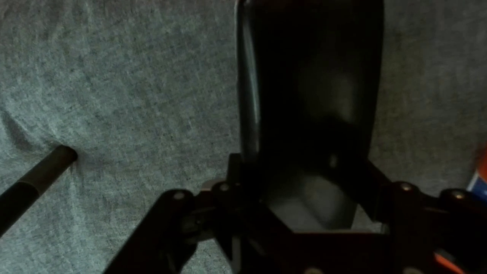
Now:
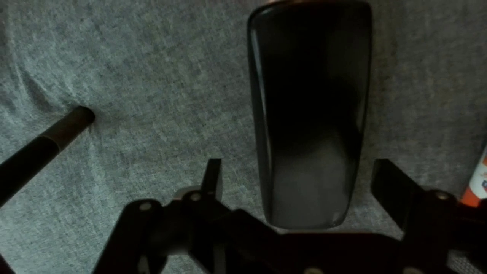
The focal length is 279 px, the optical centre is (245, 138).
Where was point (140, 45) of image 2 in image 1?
[132, 99]
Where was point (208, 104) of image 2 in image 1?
[197, 157]
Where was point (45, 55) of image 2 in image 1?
[30, 99]
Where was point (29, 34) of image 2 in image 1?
[14, 77]
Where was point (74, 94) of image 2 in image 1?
[58, 136]
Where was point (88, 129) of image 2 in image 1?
[69, 168]
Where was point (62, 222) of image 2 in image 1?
[35, 261]
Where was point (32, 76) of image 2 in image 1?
[13, 116]
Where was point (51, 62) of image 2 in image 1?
[35, 106]
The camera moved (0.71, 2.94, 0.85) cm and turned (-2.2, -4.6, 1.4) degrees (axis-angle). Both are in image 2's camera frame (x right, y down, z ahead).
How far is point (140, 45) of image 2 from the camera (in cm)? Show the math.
In image 1: (132, 99)
Lens distortion: small
Without the rotation = (132, 99) rotated by (2.2, 4.6, -1.4) degrees = (156, 92)
Shift in y = 92 − 45 = 47 px
Pixels from centre = 92 − 138 = -46 px
Depth = (focal length × move down − pixels from centre × move ahead) ÷ shift = (279 × 2.94 − (-46) × 0.85) ÷ 47 = (820.26 − (-39.1)) ÷ 47 = 859.36 ÷ 47 = 18.3 cm
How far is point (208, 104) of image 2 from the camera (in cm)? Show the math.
In image 1: (197, 157)
Lens distortion: small
Without the rotation = (197, 157) rotated by (2.2, 4.6, -1.4) degrees = (220, 147)
Shift in y = 147 − 104 = 43 px
Pixels from centre = 147 − 138 = 9 px
Depth = (focal length × move down − pixels from centre × move ahead) ÷ shift = (279 × 2.94 − 9 × 0.85) ÷ 43 = (820.26 − 7.65) ÷ 43 = 812.61 ÷ 43 = 18.9 cm
